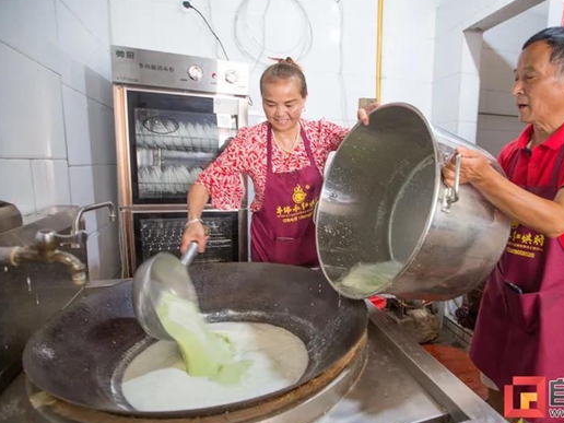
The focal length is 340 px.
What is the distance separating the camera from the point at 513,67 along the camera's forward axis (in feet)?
8.49

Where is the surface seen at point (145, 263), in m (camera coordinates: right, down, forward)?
(-0.33, 0.13, 0.87)

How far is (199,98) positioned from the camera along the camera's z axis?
190 cm

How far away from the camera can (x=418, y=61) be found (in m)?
2.55

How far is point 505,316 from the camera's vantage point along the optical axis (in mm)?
997

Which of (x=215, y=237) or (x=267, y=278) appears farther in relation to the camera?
(x=215, y=237)

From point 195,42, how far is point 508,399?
7.78 ft

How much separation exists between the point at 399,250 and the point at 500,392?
0.60 m

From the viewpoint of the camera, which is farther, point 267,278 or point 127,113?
point 127,113

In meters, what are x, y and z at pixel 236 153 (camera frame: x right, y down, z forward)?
(-0.17, -0.22, 1.32)

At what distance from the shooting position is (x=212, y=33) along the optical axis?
2.21 meters

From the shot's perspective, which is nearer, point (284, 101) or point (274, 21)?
point (284, 101)

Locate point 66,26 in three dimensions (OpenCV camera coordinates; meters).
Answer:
(-0.96, -0.83, 1.61)

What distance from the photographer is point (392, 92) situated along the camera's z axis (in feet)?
8.42

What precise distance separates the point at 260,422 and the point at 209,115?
1730 mm

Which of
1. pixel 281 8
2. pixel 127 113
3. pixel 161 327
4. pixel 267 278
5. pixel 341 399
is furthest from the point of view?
pixel 281 8

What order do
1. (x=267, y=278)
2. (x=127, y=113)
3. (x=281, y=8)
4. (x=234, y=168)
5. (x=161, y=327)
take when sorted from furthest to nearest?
(x=281, y=8) > (x=127, y=113) > (x=234, y=168) > (x=267, y=278) > (x=161, y=327)

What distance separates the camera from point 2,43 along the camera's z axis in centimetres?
88

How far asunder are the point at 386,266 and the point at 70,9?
6.53 feet

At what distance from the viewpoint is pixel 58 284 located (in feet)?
2.96

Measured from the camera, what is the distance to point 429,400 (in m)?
0.59

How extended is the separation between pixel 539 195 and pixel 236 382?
0.91m

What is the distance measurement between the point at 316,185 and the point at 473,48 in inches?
71.5
